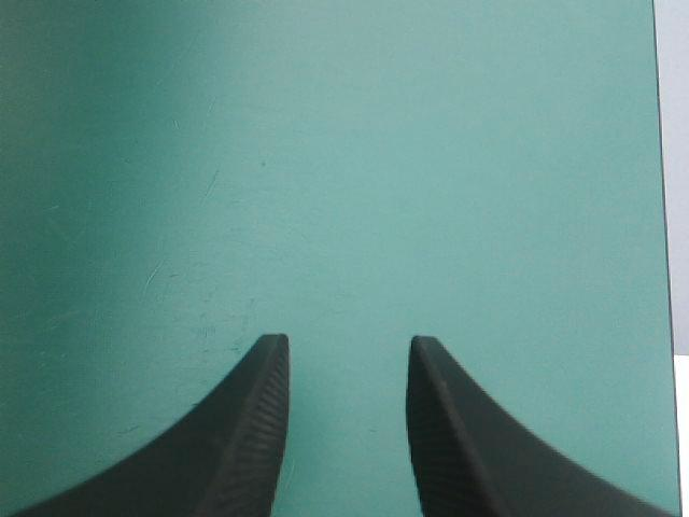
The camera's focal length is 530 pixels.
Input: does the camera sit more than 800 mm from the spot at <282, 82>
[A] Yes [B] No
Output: B
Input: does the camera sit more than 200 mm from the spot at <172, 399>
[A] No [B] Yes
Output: B
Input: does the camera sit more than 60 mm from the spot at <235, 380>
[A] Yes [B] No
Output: A
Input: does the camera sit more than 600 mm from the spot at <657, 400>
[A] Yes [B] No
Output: B
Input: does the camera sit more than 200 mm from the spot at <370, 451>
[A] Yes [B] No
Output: A
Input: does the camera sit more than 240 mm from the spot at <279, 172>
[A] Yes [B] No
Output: A
